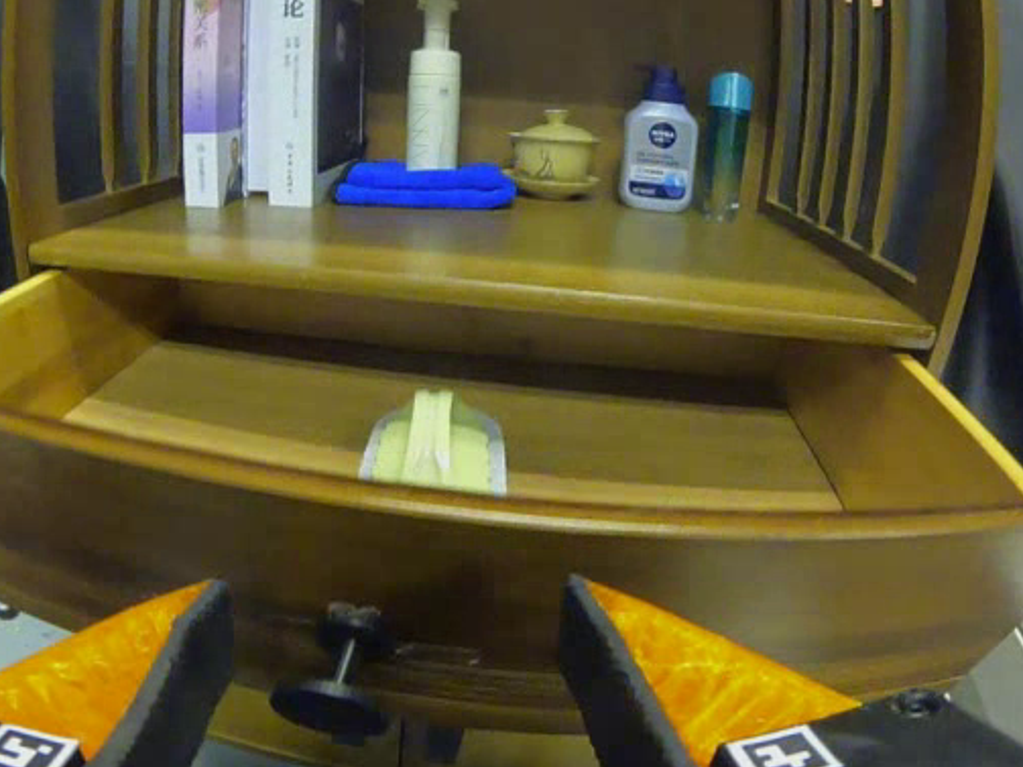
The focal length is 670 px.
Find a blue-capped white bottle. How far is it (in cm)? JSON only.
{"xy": [653, 186], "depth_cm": 51.4}
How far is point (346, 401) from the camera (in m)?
0.404
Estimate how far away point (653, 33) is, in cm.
53.8
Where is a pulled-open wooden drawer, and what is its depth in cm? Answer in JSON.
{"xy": [129, 460], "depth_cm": 15.6}
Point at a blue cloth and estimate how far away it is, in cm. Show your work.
Position in the image: (383, 186)
Edge pixels: (343, 182), (513, 189)
Size in pixels = √((513 - 343)² + (189 - 182)²) = 170 px
Actual size ≈ 12.7 cm
Depth = focal length × actual size / size in pixels = 670 × 12.7 / 170 = 50.1 cm
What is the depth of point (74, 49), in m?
0.797
